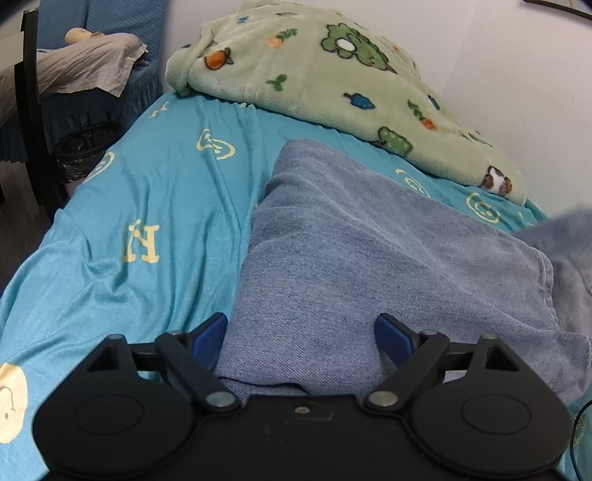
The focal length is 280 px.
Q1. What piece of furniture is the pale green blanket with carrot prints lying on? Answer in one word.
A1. bed

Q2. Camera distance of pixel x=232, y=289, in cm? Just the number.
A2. 19.1

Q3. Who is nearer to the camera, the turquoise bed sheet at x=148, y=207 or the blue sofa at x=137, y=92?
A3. turquoise bed sheet

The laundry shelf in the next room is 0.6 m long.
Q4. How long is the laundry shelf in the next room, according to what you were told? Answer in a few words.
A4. 0.6 m

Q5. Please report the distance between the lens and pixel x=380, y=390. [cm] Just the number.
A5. 6.3

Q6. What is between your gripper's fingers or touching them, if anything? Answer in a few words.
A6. blue-grey denim fabric

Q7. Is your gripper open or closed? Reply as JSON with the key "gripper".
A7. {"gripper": "open"}

